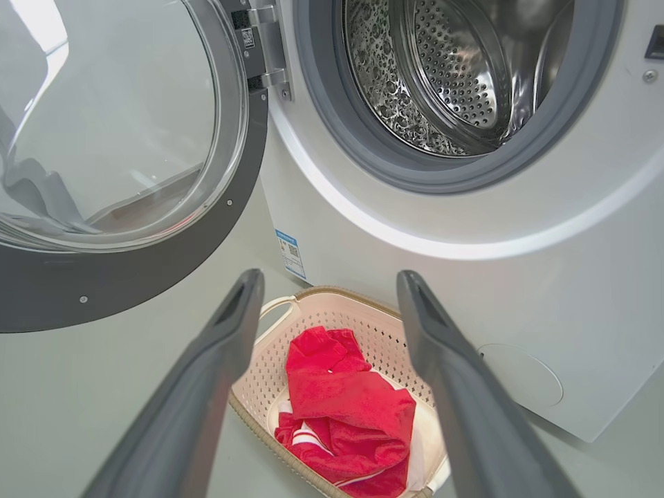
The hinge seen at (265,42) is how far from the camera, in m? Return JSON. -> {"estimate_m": 0.407}
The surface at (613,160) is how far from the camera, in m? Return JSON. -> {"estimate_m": 0.264}
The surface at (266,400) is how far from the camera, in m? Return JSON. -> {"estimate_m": 0.473}
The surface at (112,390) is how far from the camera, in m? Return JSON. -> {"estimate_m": 0.547}
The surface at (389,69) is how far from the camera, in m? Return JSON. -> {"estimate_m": 0.656}
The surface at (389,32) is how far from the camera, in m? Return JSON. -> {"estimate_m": 0.643}
